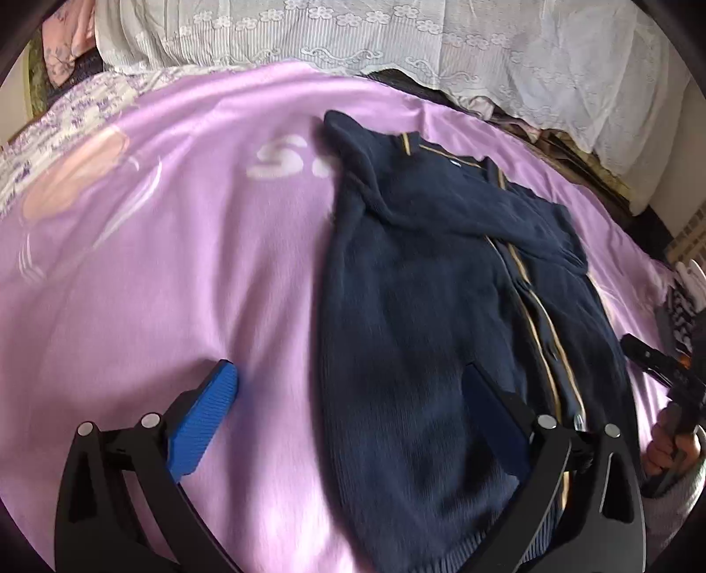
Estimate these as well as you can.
- pixel of the lilac blanket: (177, 265)
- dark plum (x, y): Can't see any dark plum.
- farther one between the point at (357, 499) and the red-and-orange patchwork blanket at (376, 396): Not in this picture.
